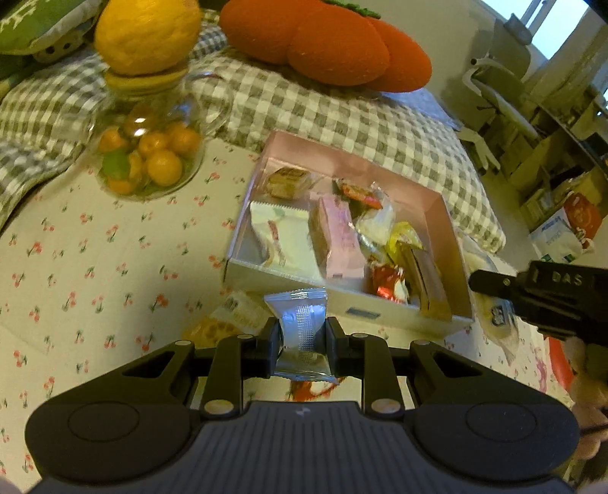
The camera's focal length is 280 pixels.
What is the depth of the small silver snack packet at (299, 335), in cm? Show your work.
True size: about 4.9 cm
Endpoints: (294, 290), (305, 380)
Size in pixels = sqrt((305 - 294)^2 + (380 - 290)^2) = 91 px
Depth = focal length * true size / size in pixels = 280 * 4.9 / 91 = 15.1 cm
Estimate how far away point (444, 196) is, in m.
0.39
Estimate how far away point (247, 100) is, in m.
0.32
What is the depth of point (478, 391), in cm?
5.8
